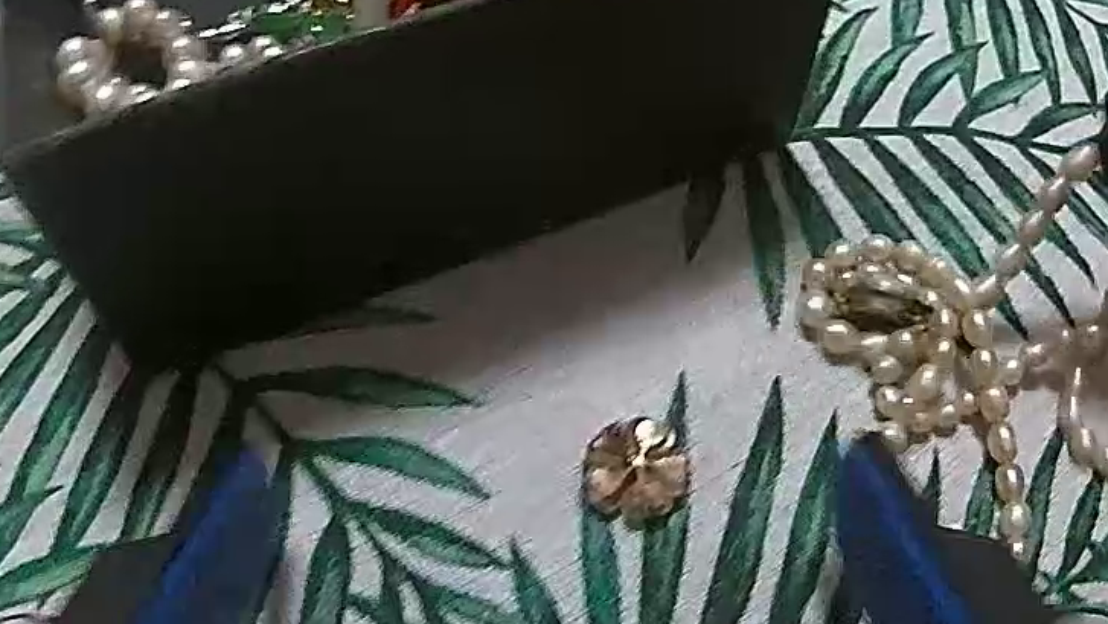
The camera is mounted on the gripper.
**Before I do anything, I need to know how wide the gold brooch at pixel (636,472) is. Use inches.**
around 0.6 inches

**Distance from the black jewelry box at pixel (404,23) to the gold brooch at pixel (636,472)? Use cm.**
around 7.1 centimetres

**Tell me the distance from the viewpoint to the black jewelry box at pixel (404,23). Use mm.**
around 114 millimetres

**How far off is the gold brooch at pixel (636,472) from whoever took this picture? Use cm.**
around 13.4 centimetres

